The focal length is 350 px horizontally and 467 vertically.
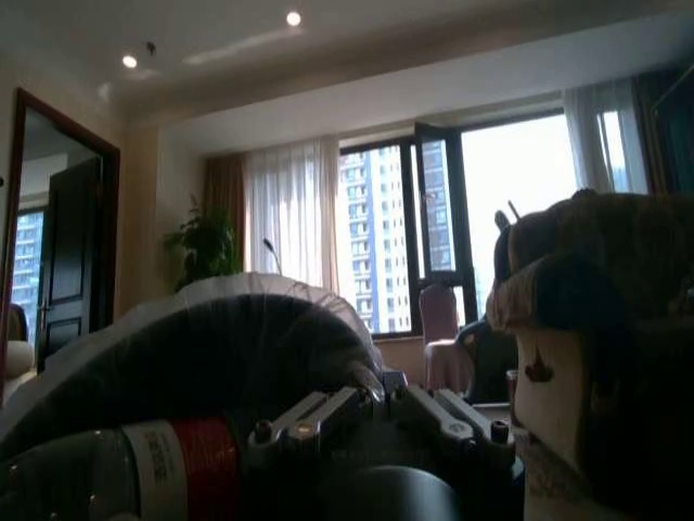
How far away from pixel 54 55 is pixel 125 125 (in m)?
0.74

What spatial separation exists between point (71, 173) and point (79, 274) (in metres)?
0.82

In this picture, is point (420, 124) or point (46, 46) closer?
point (46, 46)

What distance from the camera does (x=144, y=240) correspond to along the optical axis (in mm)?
3389

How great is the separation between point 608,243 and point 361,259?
265.7cm

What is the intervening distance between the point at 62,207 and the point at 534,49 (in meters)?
4.58

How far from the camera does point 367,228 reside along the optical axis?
414.3 cm

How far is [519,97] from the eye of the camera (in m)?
3.62

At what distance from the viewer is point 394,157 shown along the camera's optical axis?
419.9 cm

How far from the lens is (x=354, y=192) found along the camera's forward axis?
166.28 inches

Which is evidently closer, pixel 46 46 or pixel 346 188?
pixel 46 46

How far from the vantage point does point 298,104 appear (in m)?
3.40

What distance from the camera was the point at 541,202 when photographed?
12.129 feet

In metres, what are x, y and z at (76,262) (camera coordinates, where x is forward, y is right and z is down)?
(3.394, -2.634, -0.035)

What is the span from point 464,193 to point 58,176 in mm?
4304

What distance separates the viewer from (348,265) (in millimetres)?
4086

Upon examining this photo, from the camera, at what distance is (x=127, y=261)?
11.159 ft

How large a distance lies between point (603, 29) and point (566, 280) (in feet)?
8.09

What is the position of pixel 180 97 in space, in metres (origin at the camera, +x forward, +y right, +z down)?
(3.453, -1.652, -1.254)

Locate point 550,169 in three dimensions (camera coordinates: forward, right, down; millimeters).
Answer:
(3792, 2196, -791)
